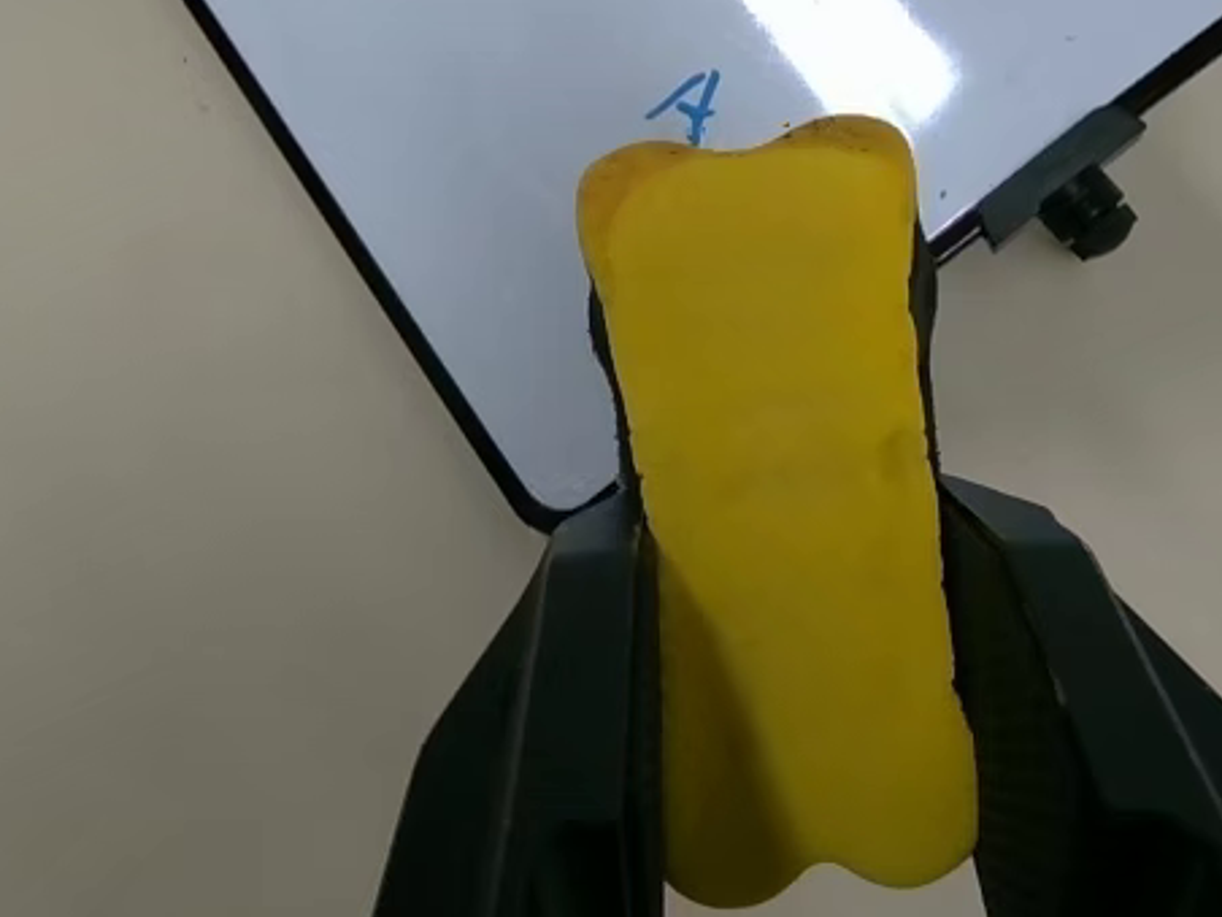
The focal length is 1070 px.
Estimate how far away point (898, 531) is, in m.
0.083
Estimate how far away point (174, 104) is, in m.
0.244
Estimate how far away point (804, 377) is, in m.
0.087
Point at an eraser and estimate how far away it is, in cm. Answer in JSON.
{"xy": [785, 539], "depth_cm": 8.3}
